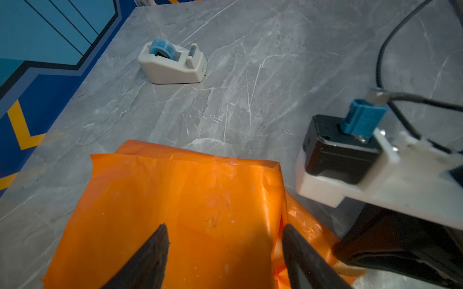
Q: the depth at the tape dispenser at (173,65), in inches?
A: approx. 11.4 inches
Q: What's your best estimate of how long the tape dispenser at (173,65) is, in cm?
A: approx. 12.2 centimetres
